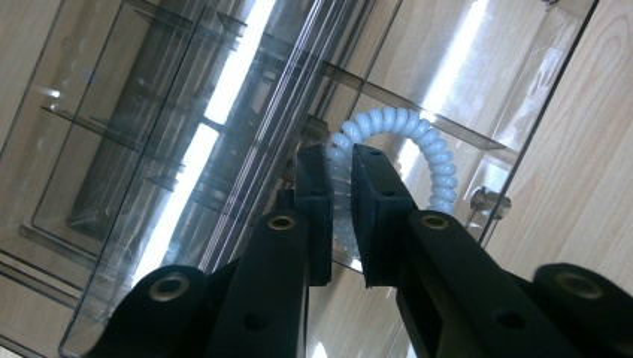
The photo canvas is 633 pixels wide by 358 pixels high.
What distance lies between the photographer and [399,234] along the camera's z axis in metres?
0.08

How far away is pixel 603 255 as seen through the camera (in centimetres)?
21.4

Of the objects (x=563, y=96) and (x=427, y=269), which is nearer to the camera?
(x=427, y=269)

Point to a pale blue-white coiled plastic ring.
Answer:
[396, 142]

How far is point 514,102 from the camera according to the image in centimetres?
21.3

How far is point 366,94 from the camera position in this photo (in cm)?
21.6

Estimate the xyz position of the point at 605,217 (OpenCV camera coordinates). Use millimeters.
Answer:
(191, 25, 213)

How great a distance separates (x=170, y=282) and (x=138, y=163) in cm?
18.7

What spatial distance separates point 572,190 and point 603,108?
0.06 m

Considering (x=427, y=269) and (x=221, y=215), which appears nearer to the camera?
(x=427, y=269)

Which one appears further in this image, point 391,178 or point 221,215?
point 221,215

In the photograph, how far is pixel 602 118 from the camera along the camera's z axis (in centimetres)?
21.0

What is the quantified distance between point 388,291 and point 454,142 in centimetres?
11.0

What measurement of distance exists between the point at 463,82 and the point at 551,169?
0.08 meters

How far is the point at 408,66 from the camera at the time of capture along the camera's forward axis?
215 millimetres

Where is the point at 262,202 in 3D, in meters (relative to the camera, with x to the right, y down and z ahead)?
(-0.037, 0.016, 0.221)

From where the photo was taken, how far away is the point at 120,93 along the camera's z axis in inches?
8.37

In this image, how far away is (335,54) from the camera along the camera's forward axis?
215 mm
